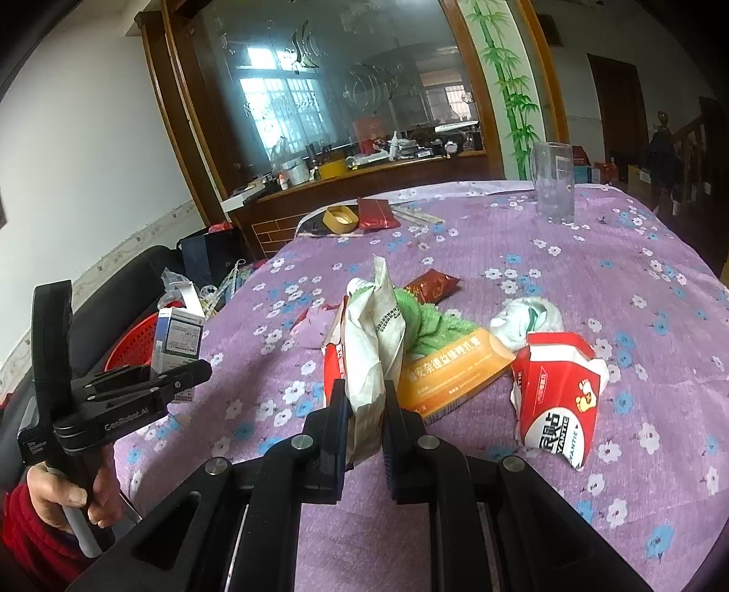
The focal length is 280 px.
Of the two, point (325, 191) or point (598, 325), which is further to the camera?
point (325, 191)

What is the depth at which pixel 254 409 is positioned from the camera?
264 millimetres

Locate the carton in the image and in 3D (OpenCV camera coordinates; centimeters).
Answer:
(178, 342), at (-14.6, 2.2, 19.0)

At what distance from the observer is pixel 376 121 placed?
0.888 m

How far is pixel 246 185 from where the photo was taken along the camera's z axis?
3.813 feet

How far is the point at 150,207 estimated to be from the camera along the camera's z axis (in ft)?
4.042

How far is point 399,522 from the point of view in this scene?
0.145 m

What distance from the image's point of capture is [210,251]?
3.807 feet

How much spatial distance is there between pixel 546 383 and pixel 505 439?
0.052 metres

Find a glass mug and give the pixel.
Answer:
(554, 189)

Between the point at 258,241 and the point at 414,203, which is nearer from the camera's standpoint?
the point at 414,203

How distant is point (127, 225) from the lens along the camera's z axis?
111.4 centimetres

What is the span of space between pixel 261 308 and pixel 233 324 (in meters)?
0.053

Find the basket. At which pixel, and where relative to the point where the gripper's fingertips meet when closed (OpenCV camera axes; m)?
(132, 342), offset (-0.487, 0.022, 0.323)

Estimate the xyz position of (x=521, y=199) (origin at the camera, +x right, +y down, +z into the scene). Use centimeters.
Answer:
(37.3, -26.7, 52.8)

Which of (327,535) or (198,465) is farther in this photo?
(198,465)

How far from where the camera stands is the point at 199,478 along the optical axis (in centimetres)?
5.4

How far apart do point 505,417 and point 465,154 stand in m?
0.831

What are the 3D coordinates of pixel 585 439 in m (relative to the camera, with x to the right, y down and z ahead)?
(0.150, 0.083, 0.126)

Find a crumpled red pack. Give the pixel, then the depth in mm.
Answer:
(558,392), 142 mm

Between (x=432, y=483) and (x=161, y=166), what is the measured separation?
1.967m
